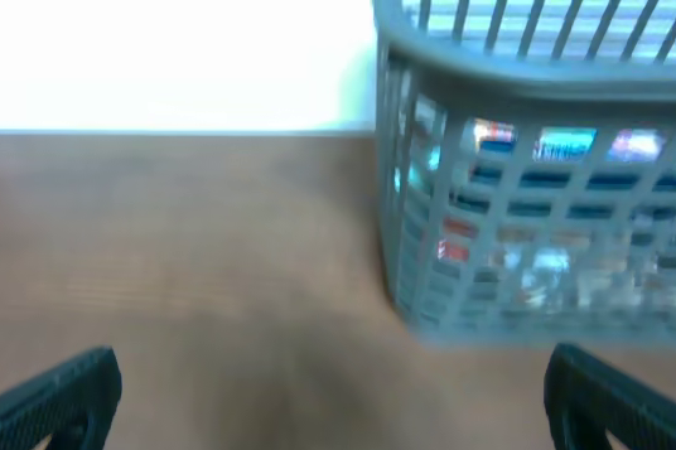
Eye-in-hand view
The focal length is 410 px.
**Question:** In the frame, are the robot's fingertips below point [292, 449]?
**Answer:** No.

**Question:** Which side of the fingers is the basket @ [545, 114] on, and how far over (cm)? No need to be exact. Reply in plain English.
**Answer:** The lateral shift required before the jaws line up with the basket @ [545, 114] is 11 centimeters right.

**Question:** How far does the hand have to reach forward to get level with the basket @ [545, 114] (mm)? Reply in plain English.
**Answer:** Looking down the gripper's axis, the fingertips are behind the basket @ [545, 114] by 117 millimeters.

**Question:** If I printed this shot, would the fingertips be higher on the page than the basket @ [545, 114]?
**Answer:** No.

